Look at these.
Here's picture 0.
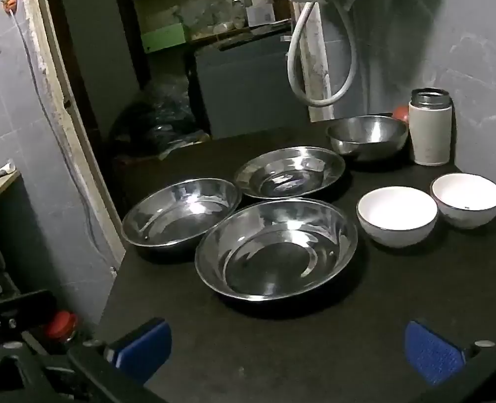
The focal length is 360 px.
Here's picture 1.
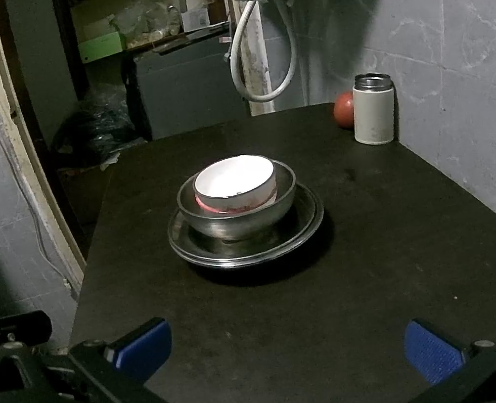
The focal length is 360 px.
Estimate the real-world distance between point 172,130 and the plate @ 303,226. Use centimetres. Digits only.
114
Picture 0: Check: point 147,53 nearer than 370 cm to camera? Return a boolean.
True
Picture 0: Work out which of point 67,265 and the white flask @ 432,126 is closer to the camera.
white flask @ 432,126
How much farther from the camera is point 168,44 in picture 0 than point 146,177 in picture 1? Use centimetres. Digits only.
136
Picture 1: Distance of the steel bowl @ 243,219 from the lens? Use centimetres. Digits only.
35
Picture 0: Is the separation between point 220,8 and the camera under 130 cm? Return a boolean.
False
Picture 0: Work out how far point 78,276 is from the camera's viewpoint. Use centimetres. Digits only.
127
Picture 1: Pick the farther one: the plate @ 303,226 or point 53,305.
point 53,305
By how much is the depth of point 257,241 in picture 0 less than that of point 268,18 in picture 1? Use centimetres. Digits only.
50
